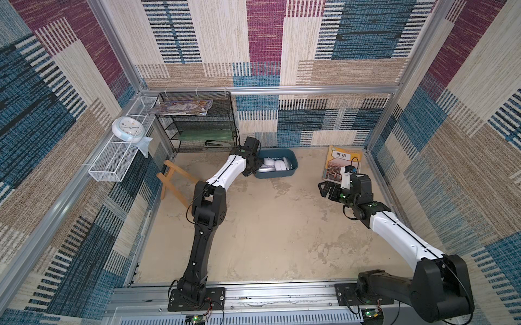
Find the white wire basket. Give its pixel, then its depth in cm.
(131, 128), 76.7 cm
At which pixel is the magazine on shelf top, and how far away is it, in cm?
(181, 106), 91.8 cm
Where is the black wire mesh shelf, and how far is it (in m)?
(215, 131), 1.138 m
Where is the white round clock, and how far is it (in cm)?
(129, 128), 76.2 cm
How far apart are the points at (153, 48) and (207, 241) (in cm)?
77.2
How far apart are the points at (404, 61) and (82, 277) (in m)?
1.439
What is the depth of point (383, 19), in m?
0.758
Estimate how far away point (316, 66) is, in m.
0.890
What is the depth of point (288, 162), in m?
1.121
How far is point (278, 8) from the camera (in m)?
0.718
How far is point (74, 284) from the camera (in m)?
0.616
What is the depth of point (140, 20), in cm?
74.4
